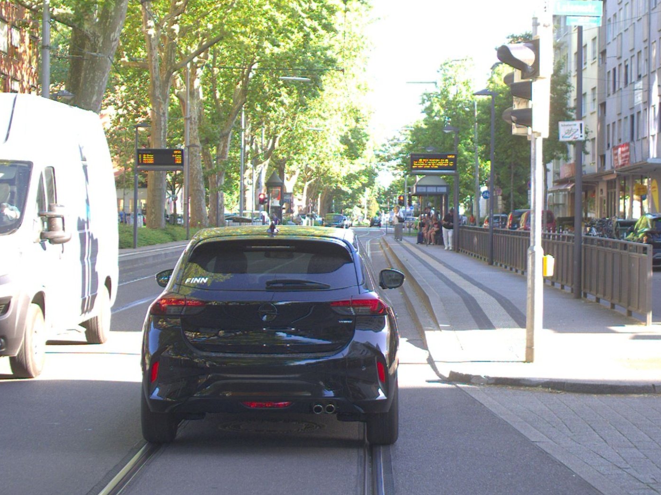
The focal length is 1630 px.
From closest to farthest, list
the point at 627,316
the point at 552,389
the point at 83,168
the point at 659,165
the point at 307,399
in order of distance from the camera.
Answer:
the point at 307,399 < the point at 552,389 < the point at 83,168 < the point at 627,316 < the point at 659,165

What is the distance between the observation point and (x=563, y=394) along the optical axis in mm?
13713

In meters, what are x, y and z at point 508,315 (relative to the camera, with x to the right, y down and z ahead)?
(2.35, 0.89, 21.39)

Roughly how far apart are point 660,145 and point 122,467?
6547 centimetres

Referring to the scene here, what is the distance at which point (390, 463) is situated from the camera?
10204 millimetres

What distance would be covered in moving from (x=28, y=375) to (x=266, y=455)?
5353mm

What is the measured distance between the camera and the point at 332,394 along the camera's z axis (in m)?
9.92

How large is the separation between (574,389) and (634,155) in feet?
195

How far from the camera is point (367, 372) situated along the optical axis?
1008 centimetres

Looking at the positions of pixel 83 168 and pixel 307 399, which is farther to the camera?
pixel 83 168

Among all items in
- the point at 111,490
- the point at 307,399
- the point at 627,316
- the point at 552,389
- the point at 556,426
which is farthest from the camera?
the point at 627,316

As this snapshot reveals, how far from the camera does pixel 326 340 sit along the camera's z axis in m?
10.0

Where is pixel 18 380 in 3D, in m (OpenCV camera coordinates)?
(-2.80, 1.19, 14.57)

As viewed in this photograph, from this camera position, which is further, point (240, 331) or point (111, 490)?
point (240, 331)

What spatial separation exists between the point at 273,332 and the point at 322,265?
652mm

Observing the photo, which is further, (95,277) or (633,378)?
(95,277)

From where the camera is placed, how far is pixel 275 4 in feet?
251

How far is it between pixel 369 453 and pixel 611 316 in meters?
11.1

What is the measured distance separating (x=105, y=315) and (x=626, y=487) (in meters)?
9.66

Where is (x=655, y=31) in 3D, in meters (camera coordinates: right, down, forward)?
(14.94, -9.90, 74.78)

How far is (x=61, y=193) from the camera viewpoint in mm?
15524

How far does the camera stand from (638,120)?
262ft

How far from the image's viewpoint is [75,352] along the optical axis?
17.4 metres
